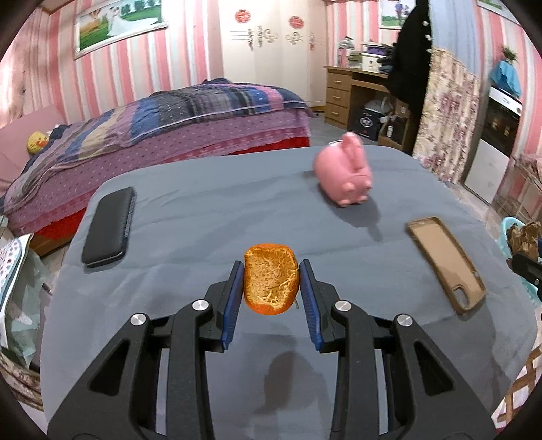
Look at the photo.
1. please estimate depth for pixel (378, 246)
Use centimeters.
About 22.6 cm.
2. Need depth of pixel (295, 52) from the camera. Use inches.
About 84.1 in.
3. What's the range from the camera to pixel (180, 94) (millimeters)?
About 1263 mm.
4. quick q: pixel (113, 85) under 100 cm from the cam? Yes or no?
No.
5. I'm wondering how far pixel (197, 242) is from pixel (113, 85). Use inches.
About 117.3 in.
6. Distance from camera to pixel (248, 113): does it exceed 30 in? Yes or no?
Yes.
